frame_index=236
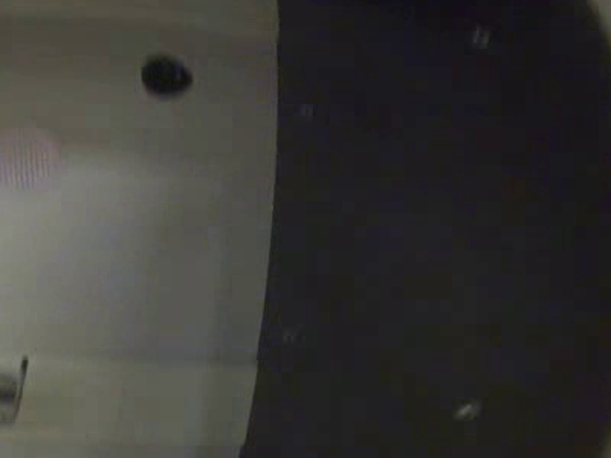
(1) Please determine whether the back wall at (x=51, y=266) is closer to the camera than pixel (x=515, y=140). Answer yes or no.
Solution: No
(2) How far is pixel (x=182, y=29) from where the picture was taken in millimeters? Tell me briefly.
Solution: The distance between the lens and pixel (x=182, y=29) is 358 mm.
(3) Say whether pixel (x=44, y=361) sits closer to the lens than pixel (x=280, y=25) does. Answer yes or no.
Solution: Yes
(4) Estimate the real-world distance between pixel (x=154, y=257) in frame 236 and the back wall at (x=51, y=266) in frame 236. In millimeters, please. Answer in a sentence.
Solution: The distance of pixel (x=154, y=257) in frame 236 from the back wall at (x=51, y=266) in frame 236 is about 72 mm.
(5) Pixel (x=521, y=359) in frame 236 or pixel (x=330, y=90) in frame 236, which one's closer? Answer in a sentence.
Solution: The nearer to the camera, of pixel (x=330, y=90) in frame 236 and pixel (x=521, y=359) in frame 236, is pixel (x=521, y=359) in frame 236.
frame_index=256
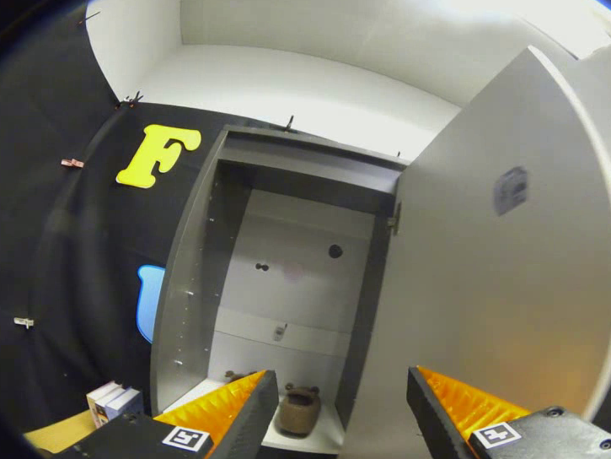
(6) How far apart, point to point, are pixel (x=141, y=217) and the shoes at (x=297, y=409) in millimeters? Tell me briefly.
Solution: From pixel (x=141, y=217) to the shoes at (x=297, y=409) it is 843 mm.
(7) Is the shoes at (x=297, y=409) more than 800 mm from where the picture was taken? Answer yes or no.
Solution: No
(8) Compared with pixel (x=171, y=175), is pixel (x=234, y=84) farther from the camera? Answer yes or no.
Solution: Yes
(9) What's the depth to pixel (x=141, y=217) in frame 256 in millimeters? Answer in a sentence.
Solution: Looking through the camera, pixel (x=141, y=217) in frame 256 is about 863 mm away.
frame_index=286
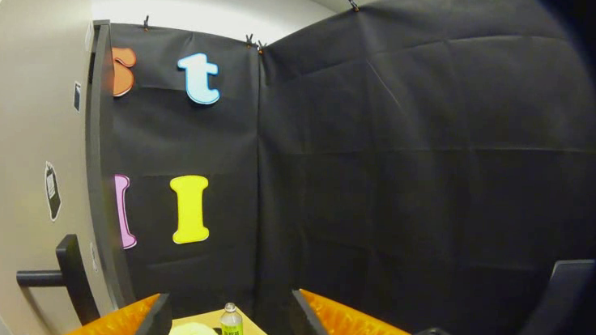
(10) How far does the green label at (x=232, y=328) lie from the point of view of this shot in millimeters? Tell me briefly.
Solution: The depth of the green label at (x=232, y=328) is 577 mm.
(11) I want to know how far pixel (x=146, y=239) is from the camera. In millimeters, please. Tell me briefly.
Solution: The camera is separated from pixel (x=146, y=239) by 870 mm.
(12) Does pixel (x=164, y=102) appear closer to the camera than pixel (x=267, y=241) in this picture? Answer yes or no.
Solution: Yes
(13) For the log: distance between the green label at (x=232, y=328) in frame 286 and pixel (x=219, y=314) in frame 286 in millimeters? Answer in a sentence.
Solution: A straight line from the green label at (x=232, y=328) in frame 286 to pixel (x=219, y=314) in frame 286 would be 233 mm long.
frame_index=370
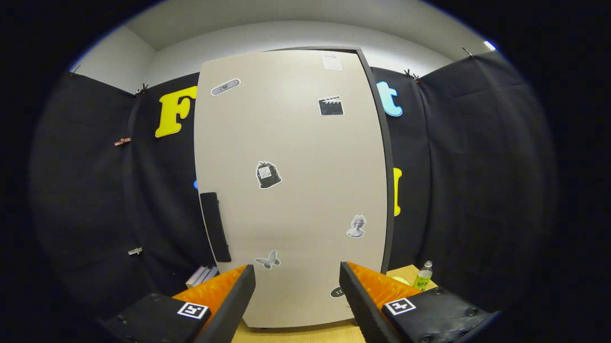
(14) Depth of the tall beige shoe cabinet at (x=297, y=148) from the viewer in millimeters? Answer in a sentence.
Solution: Along the camera's viewing axis, the tall beige shoe cabinet at (x=297, y=148) is 310 mm out.
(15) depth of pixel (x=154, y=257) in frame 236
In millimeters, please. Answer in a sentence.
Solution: Seen from the camera, pixel (x=154, y=257) in frame 236 lies at a depth of 333 mm.
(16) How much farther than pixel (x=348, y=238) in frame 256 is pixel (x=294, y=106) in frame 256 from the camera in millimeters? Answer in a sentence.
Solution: Pixel (x=294, y=106) in frame 256 sits deeper in the scene than pixel (x=348, y=238) in frame 256, by 424 mm.
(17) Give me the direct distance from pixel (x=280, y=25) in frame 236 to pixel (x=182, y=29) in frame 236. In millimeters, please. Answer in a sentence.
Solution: Going straight from pixel (x=280, y=25) in frame 236 to pixel (x=182, y=29) in frame 236 covers 81 mm.
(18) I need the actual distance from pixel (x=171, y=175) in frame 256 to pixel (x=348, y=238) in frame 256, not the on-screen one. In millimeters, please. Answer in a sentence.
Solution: The distance from pixel (x=171, y=175) in frame 256 to pixel (x=348, y=238) in frame 256 is 699 mm.
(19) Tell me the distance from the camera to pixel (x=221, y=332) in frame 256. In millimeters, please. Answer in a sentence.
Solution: Looking through the camera, pixel (x=221, y=332) in frame 256 is about 647 mm away.
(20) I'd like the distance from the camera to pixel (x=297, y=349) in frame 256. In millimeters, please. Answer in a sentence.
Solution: Relative to the camera, pixel (x=297, y=349) in frame 256 sits at a depth of 636 mm.
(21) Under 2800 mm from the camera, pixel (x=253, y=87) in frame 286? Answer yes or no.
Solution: Yes
